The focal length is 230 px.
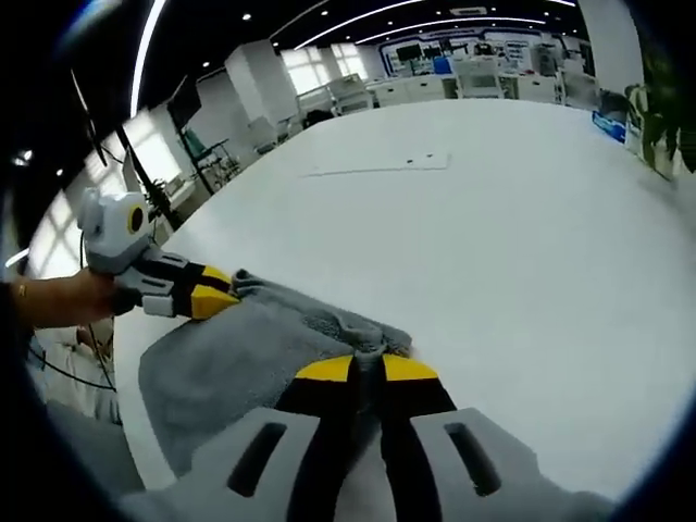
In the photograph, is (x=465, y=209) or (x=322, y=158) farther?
(x=322, y=158)

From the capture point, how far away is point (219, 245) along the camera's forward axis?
0.345 m

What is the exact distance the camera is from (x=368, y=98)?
7.488 feet

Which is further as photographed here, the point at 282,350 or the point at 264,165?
the point at 264,165

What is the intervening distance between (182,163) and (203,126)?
867 millimetres

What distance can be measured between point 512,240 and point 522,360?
0.103 m

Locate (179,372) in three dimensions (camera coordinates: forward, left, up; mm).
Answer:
(126, 148, -98)

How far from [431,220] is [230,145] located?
5014 millimetres

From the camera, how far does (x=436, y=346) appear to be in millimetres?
130

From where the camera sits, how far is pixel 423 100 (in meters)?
2.021

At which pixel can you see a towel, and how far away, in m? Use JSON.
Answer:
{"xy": [234, 364], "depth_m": 0.131}

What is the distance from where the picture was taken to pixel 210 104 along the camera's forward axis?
323.0 centimetres

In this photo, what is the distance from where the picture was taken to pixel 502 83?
148.0 cm

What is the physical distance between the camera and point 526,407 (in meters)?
0.081

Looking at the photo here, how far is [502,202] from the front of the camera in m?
0.201

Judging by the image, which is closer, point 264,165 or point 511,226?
point 511,226

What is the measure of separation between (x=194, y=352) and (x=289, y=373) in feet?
0.310

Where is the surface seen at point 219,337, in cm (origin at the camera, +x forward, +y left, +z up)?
(14.9, 11.2, -6.7)
